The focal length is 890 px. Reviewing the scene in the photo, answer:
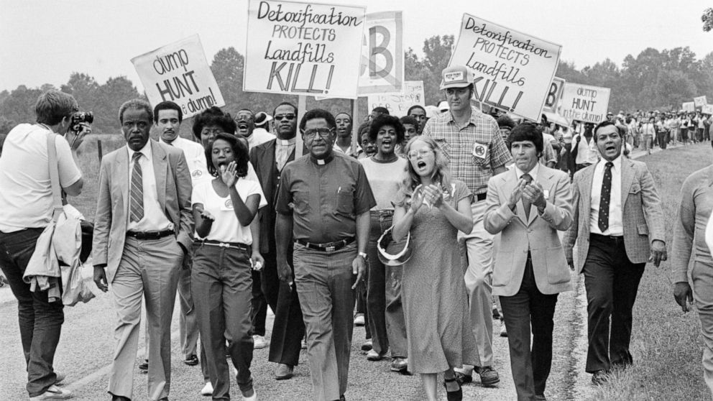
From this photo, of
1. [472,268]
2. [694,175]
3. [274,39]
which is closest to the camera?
[694,175]

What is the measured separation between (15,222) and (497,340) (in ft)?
15.4

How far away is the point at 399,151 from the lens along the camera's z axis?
8789 mm

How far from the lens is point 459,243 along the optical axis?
7496mm

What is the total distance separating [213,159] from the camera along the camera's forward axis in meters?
6.85

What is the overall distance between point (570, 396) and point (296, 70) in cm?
435

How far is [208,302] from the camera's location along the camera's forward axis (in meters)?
6.54

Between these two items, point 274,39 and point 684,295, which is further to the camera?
point 274,39

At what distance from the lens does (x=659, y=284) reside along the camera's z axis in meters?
11.2

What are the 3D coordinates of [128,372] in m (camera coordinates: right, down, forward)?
(-1.62, 1.22, 6.30)

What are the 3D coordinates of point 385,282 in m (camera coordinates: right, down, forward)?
(0.26, 0.73, 7.93)

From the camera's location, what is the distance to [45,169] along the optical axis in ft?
22.4

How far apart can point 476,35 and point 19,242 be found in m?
5.73

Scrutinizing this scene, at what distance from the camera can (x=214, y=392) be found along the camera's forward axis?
21.4ft

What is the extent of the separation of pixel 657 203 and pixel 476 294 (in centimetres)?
163

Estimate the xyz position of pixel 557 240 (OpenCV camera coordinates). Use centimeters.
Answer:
(144, 29, 640)

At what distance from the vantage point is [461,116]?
25.4 feet

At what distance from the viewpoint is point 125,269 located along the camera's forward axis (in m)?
6.48

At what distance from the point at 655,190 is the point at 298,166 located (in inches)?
114

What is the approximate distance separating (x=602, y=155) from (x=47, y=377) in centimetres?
475

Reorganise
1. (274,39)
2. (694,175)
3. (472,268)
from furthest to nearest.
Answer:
(274,39) > (472,268) > (694,175)
